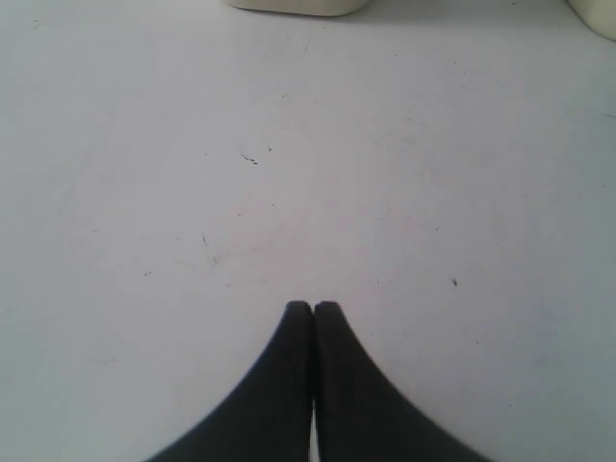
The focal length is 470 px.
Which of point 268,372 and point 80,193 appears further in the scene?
point 80,193

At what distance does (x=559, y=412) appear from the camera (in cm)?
21.0

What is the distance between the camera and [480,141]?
0.33 m

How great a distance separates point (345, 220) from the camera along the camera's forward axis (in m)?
0.28

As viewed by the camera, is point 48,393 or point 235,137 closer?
point 48,393

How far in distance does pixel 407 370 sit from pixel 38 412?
0.16m

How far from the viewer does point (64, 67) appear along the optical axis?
385 millimetres

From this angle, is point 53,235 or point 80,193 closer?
point 53,235

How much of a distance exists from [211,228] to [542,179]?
0.699ft

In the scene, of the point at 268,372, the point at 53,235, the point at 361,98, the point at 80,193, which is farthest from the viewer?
the point at 361,98

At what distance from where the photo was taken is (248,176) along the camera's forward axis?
0.30 metres

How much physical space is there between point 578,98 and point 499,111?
0.07 metres

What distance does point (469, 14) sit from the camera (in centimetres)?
45.9

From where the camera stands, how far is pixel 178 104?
0.35 metres

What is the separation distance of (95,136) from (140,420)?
0.661 ft

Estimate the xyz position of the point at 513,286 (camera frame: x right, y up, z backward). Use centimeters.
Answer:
(11.0, -4.1, -25.3)

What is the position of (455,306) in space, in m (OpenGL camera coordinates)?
(0.077, -0.050, -0.244)

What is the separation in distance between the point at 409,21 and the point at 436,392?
350 mm

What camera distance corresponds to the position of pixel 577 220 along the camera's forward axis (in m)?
0.29

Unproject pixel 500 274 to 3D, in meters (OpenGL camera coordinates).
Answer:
(0.105, -0.035, -0.258)

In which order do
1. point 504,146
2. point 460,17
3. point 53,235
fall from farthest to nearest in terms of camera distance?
point 460,17 > point 504,146 > point 53,235

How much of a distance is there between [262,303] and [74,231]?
0.12 m

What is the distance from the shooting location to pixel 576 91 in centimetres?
37.6
